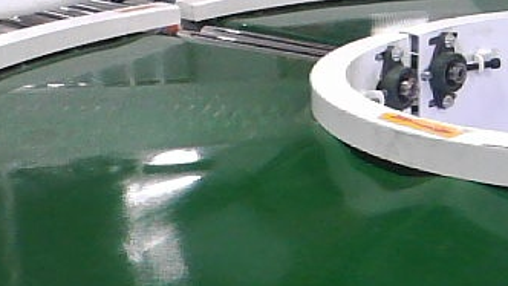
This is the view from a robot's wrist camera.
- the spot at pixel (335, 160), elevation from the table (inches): 0.0
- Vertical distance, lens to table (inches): 9.5
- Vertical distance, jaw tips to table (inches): 6.6
